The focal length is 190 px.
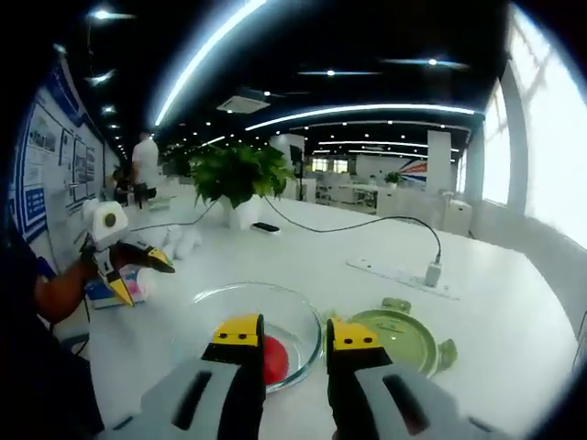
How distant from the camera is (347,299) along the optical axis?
0.326 meters

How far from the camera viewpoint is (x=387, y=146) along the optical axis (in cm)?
498.1

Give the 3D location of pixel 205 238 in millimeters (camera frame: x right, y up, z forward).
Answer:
(-320, -42, 575)

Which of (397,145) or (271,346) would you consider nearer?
(271,346)

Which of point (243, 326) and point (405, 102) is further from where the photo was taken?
point (405, 102)

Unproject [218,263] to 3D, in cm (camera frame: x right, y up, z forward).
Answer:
(-20.5, -9.0, 42.8)

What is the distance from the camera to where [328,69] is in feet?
8.540

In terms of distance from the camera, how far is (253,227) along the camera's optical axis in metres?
0.705

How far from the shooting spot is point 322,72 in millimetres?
2723

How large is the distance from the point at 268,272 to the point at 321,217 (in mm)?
549

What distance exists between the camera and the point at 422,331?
0.220 m

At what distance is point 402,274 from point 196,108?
5.433 metres

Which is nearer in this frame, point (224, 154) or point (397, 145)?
point (224, 154)

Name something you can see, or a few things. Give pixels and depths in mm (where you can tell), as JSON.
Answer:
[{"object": "round green lid", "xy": [399, 339], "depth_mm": 216}, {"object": "clear glass container", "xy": [229, 316]}, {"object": "person", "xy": [144, 160]}, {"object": "potted plant", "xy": [238, 173], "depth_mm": 565}, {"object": "red tomato", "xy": [274, 358], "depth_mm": 155}, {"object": "white power strip", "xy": [394, 269], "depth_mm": 433}]

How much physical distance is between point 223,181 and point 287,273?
356 mm

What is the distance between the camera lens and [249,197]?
60.0 cm

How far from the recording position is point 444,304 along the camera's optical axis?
282 millimetres

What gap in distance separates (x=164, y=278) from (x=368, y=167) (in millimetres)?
5654
